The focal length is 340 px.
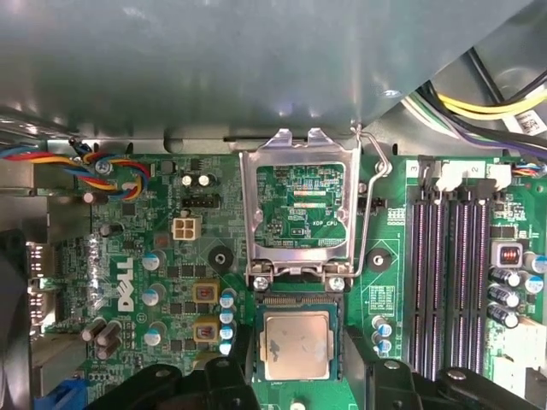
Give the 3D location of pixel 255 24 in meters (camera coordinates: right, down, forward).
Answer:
(-0.003, -0.029, 0.053)

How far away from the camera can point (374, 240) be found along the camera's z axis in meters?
0.16

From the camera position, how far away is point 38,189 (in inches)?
5.39

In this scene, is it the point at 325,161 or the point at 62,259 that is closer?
the point at 325,161

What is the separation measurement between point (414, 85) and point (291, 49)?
37 millimetres

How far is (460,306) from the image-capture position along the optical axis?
0.15 meters

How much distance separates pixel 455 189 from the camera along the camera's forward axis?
5.87 inches

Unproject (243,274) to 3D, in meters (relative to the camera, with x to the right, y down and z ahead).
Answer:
(-0.014, 0.031, 0.160)

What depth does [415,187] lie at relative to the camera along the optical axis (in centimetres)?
15.4

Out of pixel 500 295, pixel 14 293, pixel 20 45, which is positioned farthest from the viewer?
pixel 500 295

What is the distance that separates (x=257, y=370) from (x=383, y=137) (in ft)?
0.41

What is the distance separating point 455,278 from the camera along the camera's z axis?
0.15 m

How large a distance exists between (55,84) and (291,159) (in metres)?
0.08

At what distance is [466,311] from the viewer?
0.15m

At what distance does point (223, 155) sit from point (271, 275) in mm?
60

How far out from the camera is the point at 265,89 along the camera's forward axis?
0.09 m

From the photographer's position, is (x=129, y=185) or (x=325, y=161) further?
(x=129, y=185)
